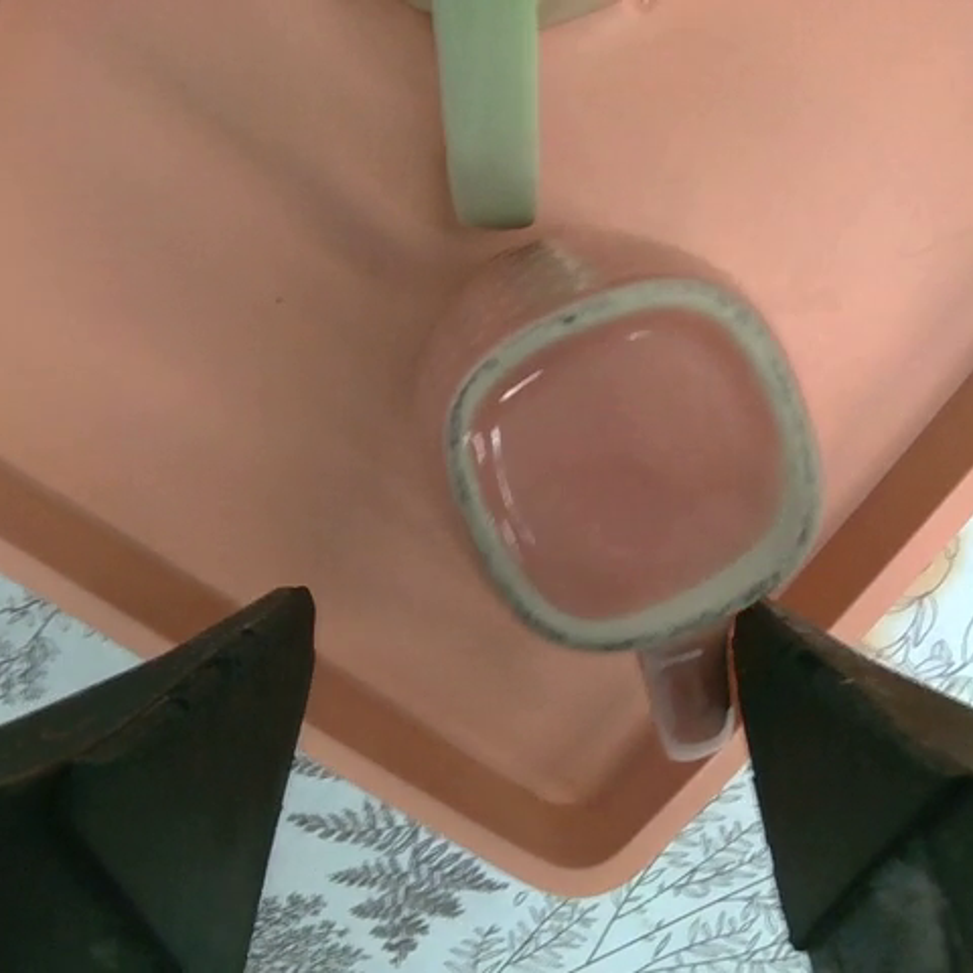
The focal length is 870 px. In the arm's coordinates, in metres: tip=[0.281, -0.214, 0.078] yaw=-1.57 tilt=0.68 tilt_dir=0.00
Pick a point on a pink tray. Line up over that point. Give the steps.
Pink tray: pixel (94, 262)
Where the gripper would land: (521, 536)
Offset right in the picture ≈ -0.092 m
Offset up in the picture ≈ 0.060 m
Picture right, in the arm's axes = (cos(yaw), sin(yaw)) = (cos(-1.57), sin(-1.57)) = (0.001, -1.000)
Picture up, in the arm's axes = (-sin(yaw), cos(yaw)) = (1.000, 0.001)
Move = offset right · picture right + offset up · picture up = -0.092 · (0.001, -1.000) + 0.060 · (1.000, 0.001) = (0.060, 0.092) m
Target = tip + move = (0.281, -0.214) + (0.060, 0.092) = (0.341, -0.122) m
Distance to move = √(0.060² + 0.092²) = 0.110 m
Already lined up (within 0.02 m)? 0.110 ≥ 0.02, so no
